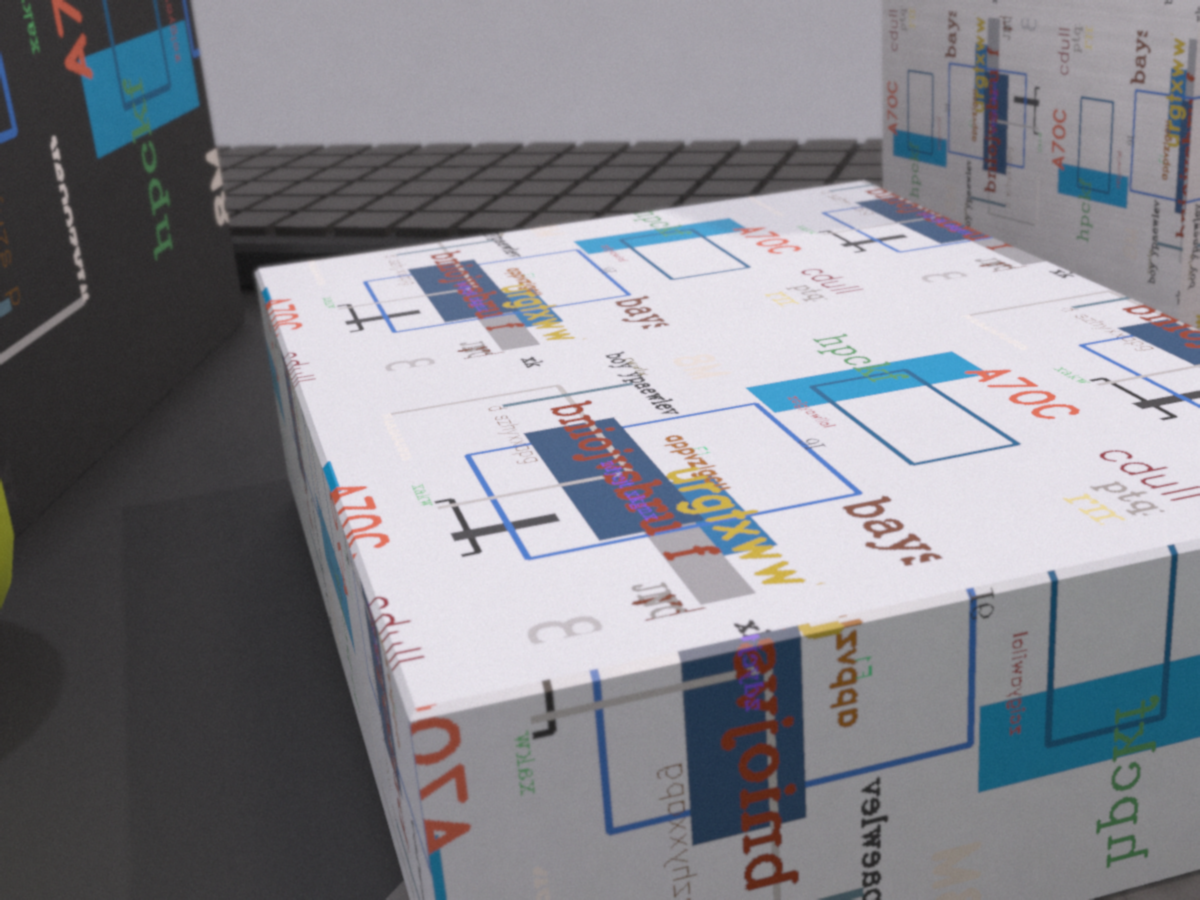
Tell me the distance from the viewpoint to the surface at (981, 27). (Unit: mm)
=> 327 millimetres
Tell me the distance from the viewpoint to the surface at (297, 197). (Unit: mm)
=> 479 millimetres
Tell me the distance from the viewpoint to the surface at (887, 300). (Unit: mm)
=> 246 millimetres
